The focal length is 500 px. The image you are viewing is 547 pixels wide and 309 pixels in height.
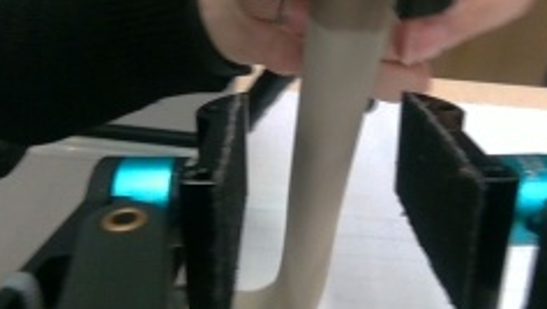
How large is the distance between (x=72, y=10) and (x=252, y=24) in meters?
0.10

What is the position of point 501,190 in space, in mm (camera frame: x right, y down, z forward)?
(33, 5, 74)

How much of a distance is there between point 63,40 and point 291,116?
27.7 cm

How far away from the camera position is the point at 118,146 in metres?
1.55

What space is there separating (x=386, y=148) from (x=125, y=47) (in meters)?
0.28

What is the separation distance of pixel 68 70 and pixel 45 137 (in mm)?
67

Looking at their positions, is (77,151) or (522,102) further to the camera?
(77,151)

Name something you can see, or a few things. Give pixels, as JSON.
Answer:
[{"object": "thinner stem", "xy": [326, 187]}]

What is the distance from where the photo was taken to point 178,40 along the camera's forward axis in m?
0.25

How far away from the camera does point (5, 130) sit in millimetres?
317

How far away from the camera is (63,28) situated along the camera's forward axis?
26.7 cm

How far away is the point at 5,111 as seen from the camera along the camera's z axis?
0.30 m

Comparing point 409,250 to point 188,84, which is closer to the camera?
point 188,84

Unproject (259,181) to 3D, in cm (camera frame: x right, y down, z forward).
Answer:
(-1.1, 2.1, 41.8)

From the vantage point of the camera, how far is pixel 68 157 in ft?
4.89

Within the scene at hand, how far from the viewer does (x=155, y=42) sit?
0.833ft

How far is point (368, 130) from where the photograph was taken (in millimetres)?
496

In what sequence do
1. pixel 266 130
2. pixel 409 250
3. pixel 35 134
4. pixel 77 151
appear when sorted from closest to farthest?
pixel 35 134 → pixel 409 250 → pixel 266 130 → pixel 77 151
